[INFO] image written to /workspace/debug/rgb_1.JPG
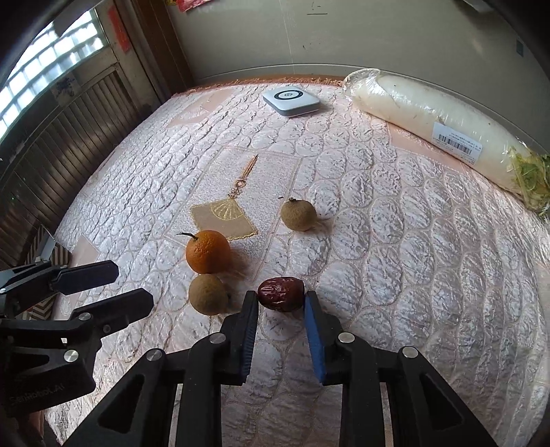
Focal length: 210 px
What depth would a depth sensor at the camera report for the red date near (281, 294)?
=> 115 millimeters
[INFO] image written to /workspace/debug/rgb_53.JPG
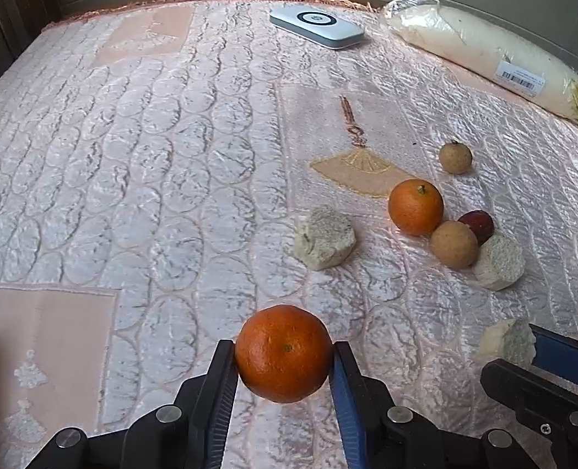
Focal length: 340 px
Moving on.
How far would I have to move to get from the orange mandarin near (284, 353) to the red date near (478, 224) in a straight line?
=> 151 millimeters
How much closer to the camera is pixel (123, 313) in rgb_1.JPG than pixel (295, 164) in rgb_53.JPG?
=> 127 millimeters
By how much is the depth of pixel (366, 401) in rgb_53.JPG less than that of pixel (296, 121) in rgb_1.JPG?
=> 156 millimeters
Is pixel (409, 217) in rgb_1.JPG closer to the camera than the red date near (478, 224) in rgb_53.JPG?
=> yes
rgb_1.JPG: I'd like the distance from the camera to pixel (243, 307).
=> 101 millimeters
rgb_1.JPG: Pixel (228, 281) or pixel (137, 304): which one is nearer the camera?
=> pixel (137, 304)
